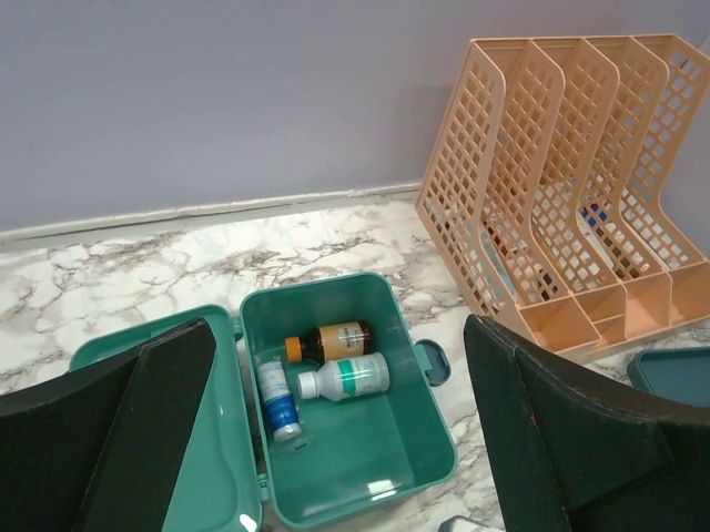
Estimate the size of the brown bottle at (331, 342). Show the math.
Real size ≈ 9.9 cm
Endpoints: (286, 352), (371, 335)
Apparent size = √((371 - 286)² + (352 - 335)²) = 87 px
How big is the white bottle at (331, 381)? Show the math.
Real size ≈ 10.0 cm
Endpoints: (298, 388), (387, 370)
Apparent size = √((387 - 298)² + (388 - 370)²) = 91 px
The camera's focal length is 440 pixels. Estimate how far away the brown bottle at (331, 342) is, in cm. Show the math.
Depth = focal length × real size / apparent size = 440 × 9.9 / 87 = 50.1 cm
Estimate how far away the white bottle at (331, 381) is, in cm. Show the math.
Depth = focal length × real size / apparent size = 440 × 10.0 / 91 = 48.4 cm
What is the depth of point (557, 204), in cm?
64.2
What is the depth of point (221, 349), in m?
0.412
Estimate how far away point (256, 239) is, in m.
0.629
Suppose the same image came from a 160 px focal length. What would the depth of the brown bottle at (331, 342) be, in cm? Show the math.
Depth = focal length × real size / apparent size = 160 × 9.9 / 87 = 18.2 cm
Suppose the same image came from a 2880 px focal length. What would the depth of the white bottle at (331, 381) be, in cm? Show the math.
Depth = focal length × real size / apparent size = 2880 × 10.0 / 91 = 316.5 cm
